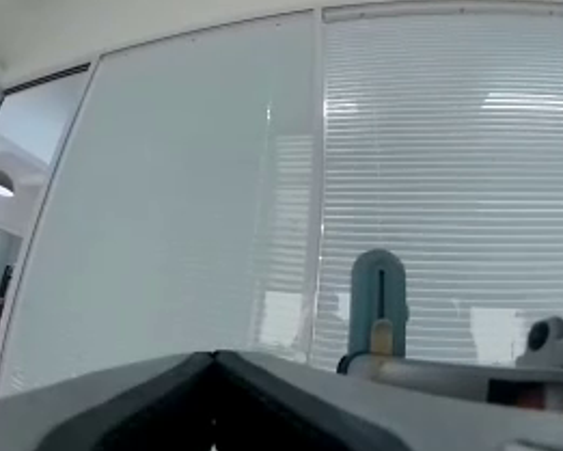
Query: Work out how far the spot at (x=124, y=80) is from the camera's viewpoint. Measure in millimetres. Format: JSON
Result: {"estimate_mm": 1289}
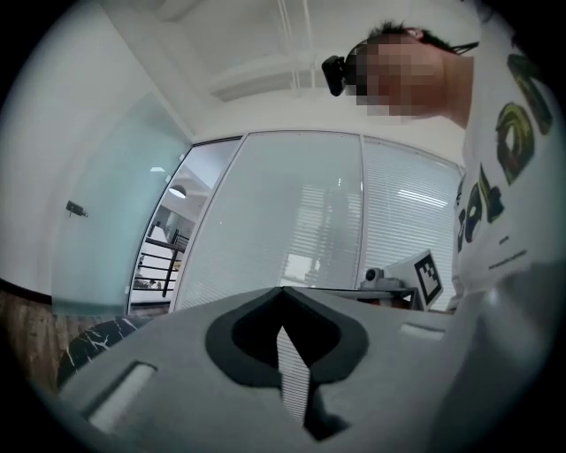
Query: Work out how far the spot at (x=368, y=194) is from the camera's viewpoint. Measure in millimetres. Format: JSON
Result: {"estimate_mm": 787}
